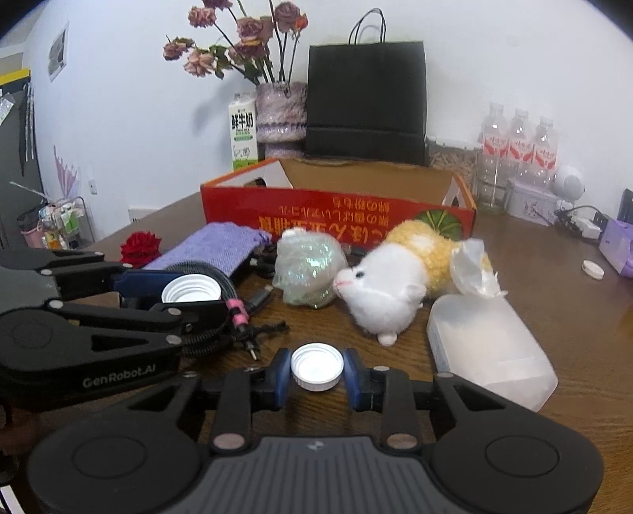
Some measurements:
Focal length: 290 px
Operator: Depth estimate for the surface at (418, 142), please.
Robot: I'd say 508 mm.
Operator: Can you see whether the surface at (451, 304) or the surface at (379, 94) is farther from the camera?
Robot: The surface at (379, 94), I'd say.
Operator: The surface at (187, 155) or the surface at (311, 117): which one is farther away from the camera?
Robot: Probably the surface at (187, 155).
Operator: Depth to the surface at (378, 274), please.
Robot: I'd estimate 203 mm.
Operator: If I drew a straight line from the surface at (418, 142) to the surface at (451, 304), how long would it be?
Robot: Just about 452 mm.
